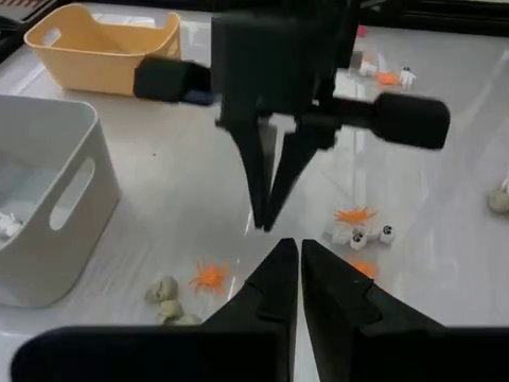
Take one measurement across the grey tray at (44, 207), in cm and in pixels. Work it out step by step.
True span: about 15.6 cm
Edges: (23, 97), (23, 307)
Span in the image = 307 - 97 = 210 px
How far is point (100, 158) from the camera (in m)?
0.258
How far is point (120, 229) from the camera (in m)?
0.283
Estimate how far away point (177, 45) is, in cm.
39.5
